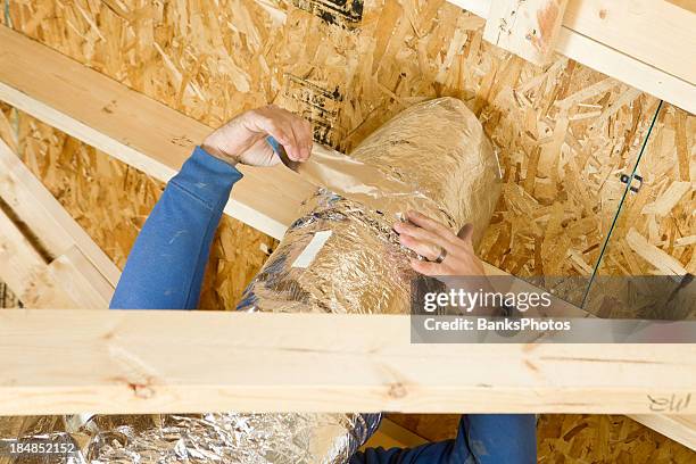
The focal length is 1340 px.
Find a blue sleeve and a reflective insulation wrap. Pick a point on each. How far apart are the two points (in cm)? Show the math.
Blue sleeve: pixel (177, 238), depth ≈ 188.0 cm
Reflective insulation wrap: pixel (367, 232), depth ≈ 173.3 cm
Offset across the image ≈ 26.4 cm
Depth offset = 188.0 - 173.3 = 14.7 cm
Total distance = √(offset across the image² + depth offset²) = √(26.4² + 14.7²) = 30.2 cm
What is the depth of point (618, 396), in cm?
136.0
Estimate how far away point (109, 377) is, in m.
1.311
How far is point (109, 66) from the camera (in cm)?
234.4
